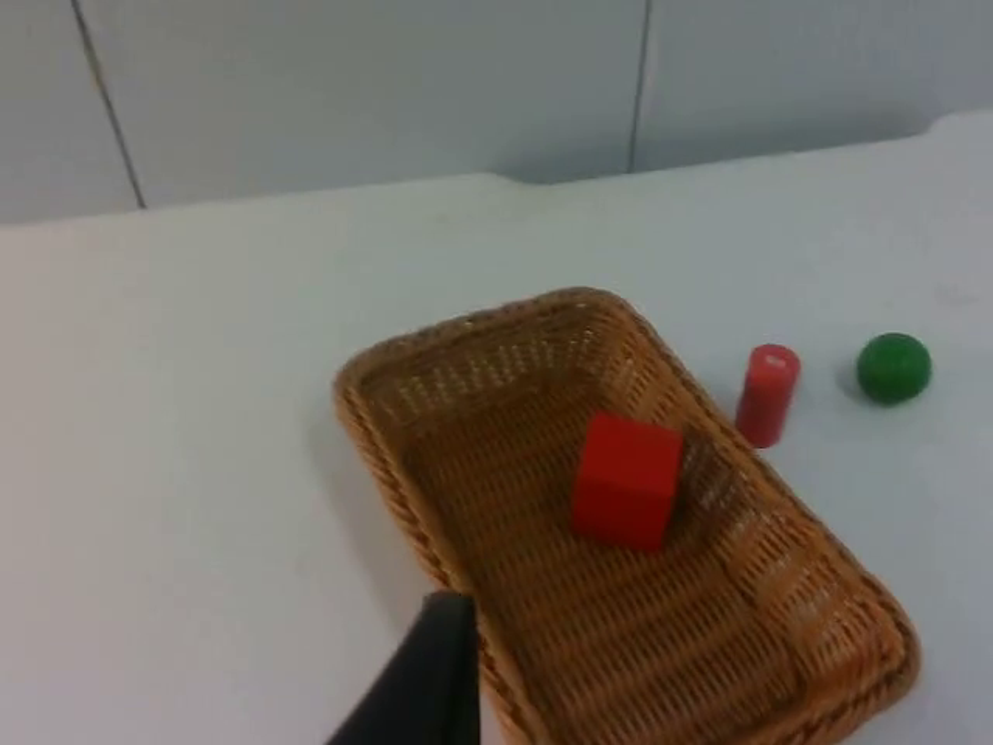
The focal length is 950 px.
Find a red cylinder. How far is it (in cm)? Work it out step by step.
Position in the image: (773, 365)
Opposite edges: (743, 390), (790, 401)
Size in the image = √((790 - 743)² + (401 - 390)²) = 48 px
Real size ≈ 2.7 cm
Depth = focal length · real size / size in the image = 950 · 2.7 / 48 = 53.4 cm
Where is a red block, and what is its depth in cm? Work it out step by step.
Position in the image: (629, 466)
Opposite edges: (613, 542), (641, 422)
Size in the image = √((641 - 613)² + (542 - 422)²) = 123 px
Real size ≈ 6.6 cm
Depth = focal length · real size / size in the image = 950 · 6.6 / 123 = 51.0 cm
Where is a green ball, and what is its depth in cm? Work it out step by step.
Position in the image: (894, 360)
Opposite edges: (885, 333), (902, 401)
Size in the image = √((902 - 885)² + (401 - 333)²) = 70 px
Real size ≈ 4.4 cm
Depth = focal length · real size / size in the image = 950 · 4.4 / 70 = 59.7 cm
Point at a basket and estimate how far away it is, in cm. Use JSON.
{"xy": [750, 632], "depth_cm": 48.4}
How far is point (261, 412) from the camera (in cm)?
60.5
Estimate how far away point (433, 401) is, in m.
0.574
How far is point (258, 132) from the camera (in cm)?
74.1
